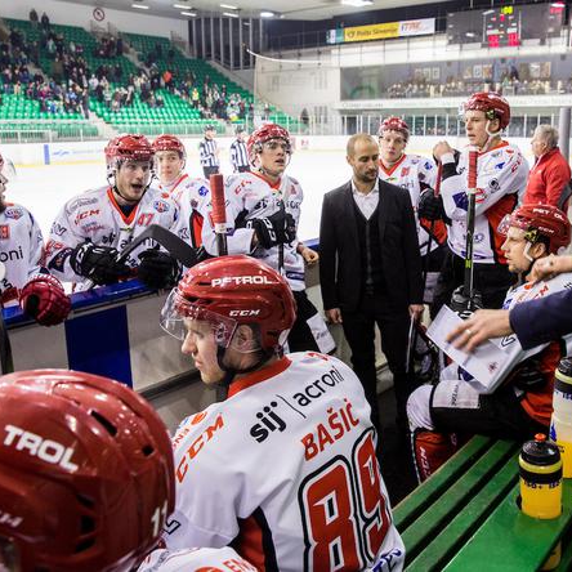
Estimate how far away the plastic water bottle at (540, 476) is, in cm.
196.3
